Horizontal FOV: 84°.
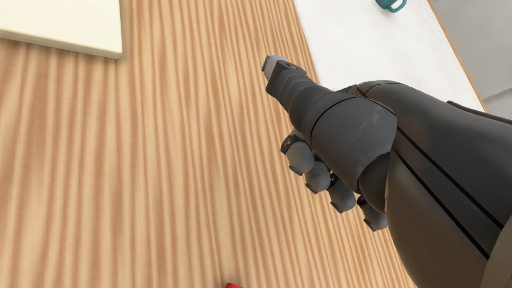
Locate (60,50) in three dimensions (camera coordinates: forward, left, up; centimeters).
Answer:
(27.3, 18.8, 9.0)

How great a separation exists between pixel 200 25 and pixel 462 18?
242.2 cm

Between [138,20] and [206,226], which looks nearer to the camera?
[206,226]

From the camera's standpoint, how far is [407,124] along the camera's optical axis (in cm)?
7.2

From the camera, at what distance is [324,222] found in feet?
1.259

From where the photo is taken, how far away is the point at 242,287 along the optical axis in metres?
0.264

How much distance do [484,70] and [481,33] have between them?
0.263 meters

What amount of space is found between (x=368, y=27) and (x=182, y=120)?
0.620 metres

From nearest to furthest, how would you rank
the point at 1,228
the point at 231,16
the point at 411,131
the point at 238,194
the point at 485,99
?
the point at 411,131
the point at 1,228
the point at 238,194
the point at 231,16
the point at 485,99

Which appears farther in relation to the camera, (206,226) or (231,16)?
(231,16)

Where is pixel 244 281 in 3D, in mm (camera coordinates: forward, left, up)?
(289, 12, -140)

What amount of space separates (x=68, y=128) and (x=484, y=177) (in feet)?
0.947

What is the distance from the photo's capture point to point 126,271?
235 mm

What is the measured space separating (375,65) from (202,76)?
47.2 cm

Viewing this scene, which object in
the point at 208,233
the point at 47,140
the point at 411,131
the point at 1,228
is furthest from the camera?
the point at 208,233

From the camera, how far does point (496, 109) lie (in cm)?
193.7

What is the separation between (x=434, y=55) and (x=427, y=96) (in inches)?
43.06

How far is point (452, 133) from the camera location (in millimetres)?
60

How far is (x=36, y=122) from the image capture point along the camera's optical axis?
239 millimetres

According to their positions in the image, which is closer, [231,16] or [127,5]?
[127,5]

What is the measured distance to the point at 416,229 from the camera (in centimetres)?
5.7

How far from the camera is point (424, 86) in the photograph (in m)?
0.800

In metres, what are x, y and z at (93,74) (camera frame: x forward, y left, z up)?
(0.283, 0.162, 0.069)
